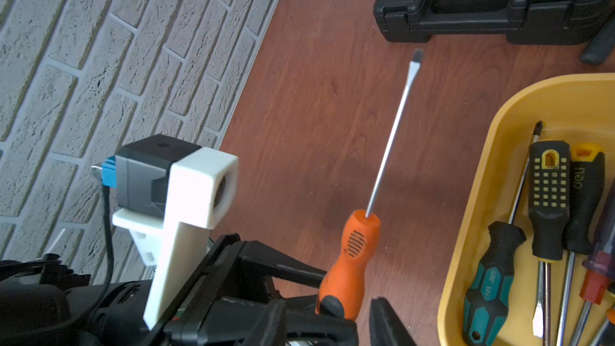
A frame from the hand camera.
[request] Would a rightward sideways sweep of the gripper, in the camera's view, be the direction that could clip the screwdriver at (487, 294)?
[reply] yes
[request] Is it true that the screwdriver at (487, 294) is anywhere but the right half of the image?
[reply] no
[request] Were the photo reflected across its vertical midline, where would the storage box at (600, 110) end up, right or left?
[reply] left
